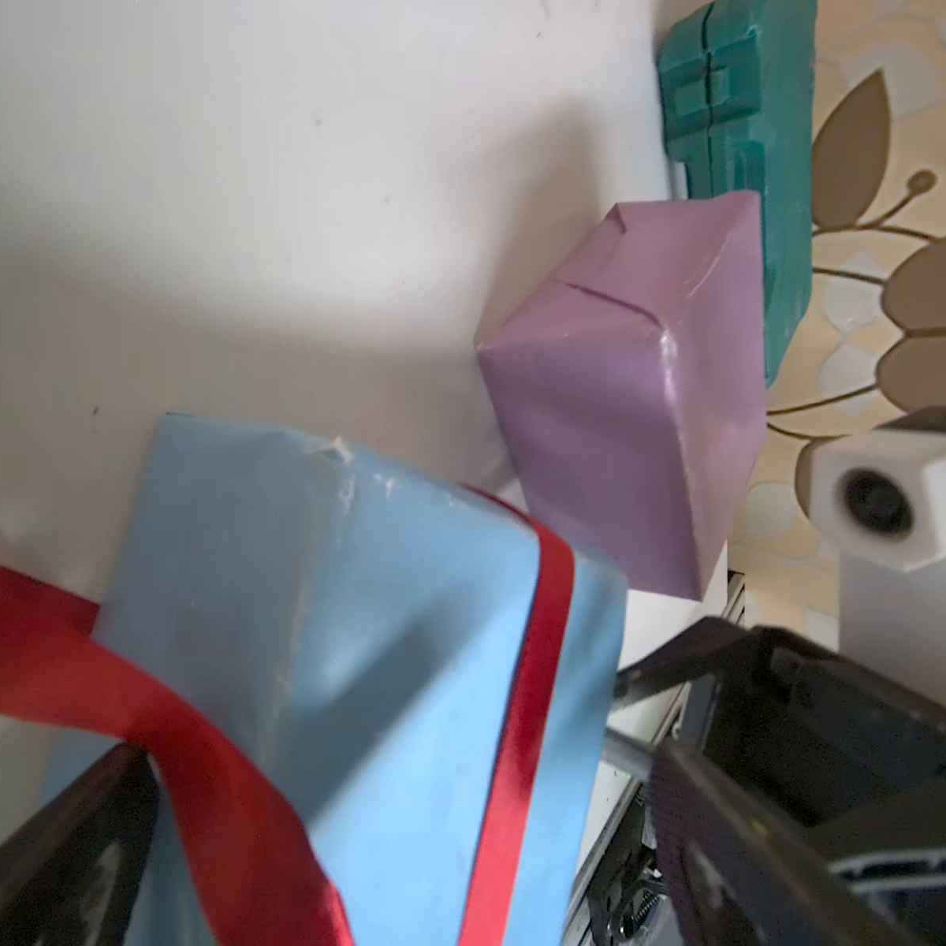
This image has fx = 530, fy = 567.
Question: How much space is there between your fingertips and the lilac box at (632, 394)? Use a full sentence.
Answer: The straight-line distance between the gripper tips and the lilac box at (632, 394) is 15.3 centimetres.

